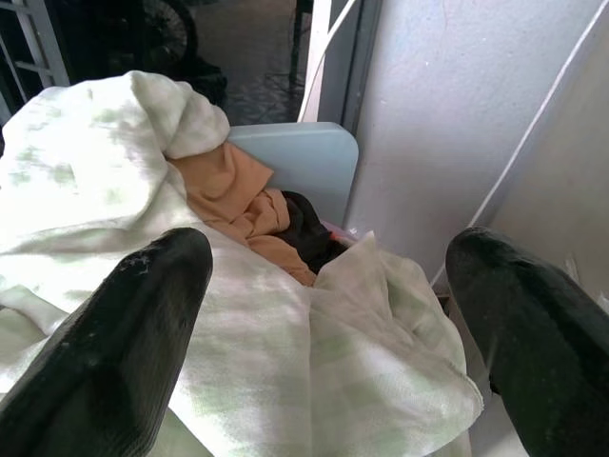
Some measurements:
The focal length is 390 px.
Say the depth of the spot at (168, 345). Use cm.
7.6
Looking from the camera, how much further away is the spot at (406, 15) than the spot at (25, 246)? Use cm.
45.9
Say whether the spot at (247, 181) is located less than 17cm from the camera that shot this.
no
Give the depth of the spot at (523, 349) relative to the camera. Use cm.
7.0
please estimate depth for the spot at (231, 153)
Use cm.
35.9
